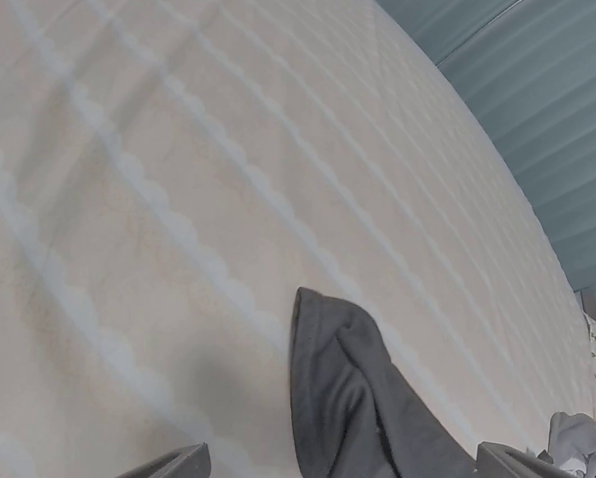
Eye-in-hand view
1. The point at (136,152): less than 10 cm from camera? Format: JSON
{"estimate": false}
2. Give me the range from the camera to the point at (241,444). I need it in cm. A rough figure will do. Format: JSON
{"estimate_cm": 14}
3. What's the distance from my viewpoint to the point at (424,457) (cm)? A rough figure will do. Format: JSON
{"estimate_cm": 18}
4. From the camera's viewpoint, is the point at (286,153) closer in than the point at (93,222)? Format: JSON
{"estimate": false}
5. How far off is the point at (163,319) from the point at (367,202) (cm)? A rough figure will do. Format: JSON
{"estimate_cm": 22}
